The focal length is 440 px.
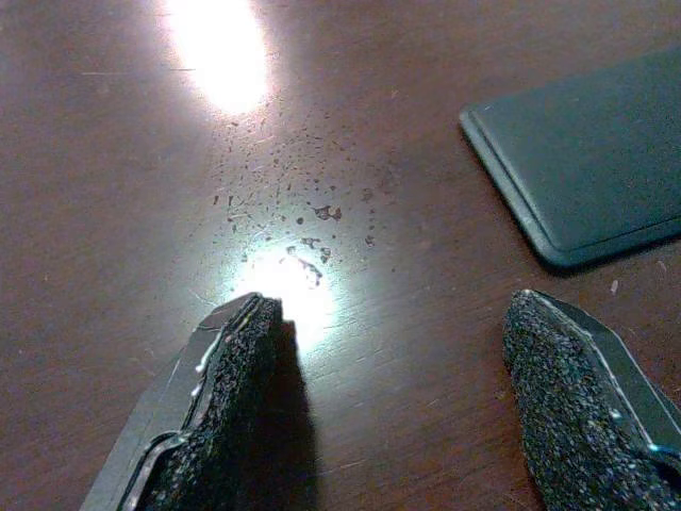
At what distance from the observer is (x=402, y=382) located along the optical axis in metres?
0.11

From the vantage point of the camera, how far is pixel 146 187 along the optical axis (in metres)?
0.15

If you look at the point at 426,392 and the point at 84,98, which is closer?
the point at 426,392

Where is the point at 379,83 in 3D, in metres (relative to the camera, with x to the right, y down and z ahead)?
(0.012, -0.063, 0.158)

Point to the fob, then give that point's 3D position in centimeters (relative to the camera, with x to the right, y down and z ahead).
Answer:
(597, 161), at (7.4, -2.8, 12.8)

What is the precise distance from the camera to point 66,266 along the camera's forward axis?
0.437 ft

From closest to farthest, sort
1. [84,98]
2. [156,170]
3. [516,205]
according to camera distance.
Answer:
[516,205] → [156,170] → [84,98]

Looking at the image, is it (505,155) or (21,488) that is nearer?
(21,488)

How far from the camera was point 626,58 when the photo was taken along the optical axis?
0.15 metres

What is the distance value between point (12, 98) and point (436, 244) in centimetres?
18.2

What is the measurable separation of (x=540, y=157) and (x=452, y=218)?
34 millimetres

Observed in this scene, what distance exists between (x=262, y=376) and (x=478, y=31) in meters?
0.15

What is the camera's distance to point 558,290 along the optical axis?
0.12 meters

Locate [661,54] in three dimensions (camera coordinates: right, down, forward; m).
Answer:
(0.105, -0.067, 0.145)

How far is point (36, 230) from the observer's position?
0.465 feet

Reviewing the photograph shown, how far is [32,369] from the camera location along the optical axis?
0.385 ft

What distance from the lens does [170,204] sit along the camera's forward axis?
14.1cm

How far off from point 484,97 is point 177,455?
0.456 feet
